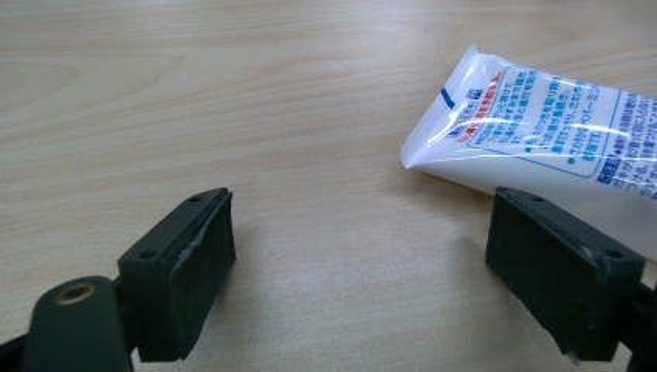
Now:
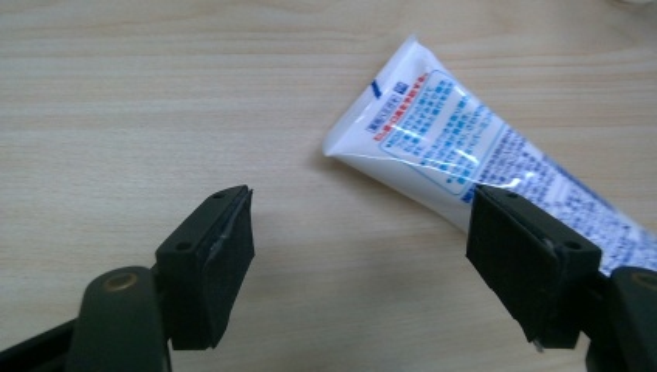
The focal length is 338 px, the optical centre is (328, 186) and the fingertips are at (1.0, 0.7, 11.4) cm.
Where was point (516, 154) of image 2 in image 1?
[654, 116]
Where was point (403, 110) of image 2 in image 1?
[484, 112]
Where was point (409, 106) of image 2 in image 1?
[490, 106]
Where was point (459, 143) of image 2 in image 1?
[567, 123]
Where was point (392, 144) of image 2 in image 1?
[482, 141]
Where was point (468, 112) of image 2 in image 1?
[566, 90]
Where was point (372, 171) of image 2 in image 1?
[464, 174]
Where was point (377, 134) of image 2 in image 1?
[460, 137]
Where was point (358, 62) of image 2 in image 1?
[421, 89]
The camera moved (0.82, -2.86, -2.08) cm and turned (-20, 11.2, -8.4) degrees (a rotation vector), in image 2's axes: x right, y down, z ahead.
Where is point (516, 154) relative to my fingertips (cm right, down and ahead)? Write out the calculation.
In image 1: (654, 116)
Lens distortion: small
Without the rotation = (654, 116) rotated by (20, -11.2, 8.4) degrees = (585, 46)
Shift in y = 46 - 154 = -108 px
Pixels from centre = 46 - 186 = -140 px
Depth = (focal length * move down - pixels from centre * move ahead) / shift = (338 * (-2.86) - (-140) * (-2.08)) / (-108) = (-966.68 - 291.2) / (-108) = -1257.88 / (-108) = 11.6 cm
Right of the camera = (x - centre x) * depth / focal length = (516 - 328) * 11.6 / 338 = 6.5 cm
Down from the camera = (y - centre y) * depth / focal length = (154 - 186) * 11.6 / 338 = -1.1 cm
From the fingertips = (right, down, depth) - fingertips = (6.5, -1.1, 11.6) - (1.0, 0.7, 11.4) = (5.5, -1.8, 0.2) cm
Between the fingers? no
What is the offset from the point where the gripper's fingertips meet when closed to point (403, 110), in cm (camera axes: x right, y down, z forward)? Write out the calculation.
In image 1: (484, 112)
Lens distortion: small
Without the rotation = (484, 112) rotated by (20, -11.2, 8.4) degrees = (443, 6)
Shift in y = 6 - 110 = -104 px
Pixels from centre = 6 - 186 = -180 px
Depth = (focal length * move down - pixels from centre * move ahead) / shift = (338 * (-2.86) - (-180) * (-2.08)) / (-104) = (-966.68 - 374.4) / (-104) = -1341.08 / (-104) = 12.9 cm
Right of the camera = (x - centre x) * depth / focal length = (403 - 328) * 12.9 / 338 = 2.9 cm
Down from the camera = (y - centre y) * depth / focal length = (110 - 186) * 12.9 / 338 = -2.9 cm
From the fingertips = (right, down, depth) - fingertips = (2.9, -2.9, 12.9) - (1.0, 0.7, 11.4) = (1.9, -3.6, 1.5) cm
Between the fingers? no
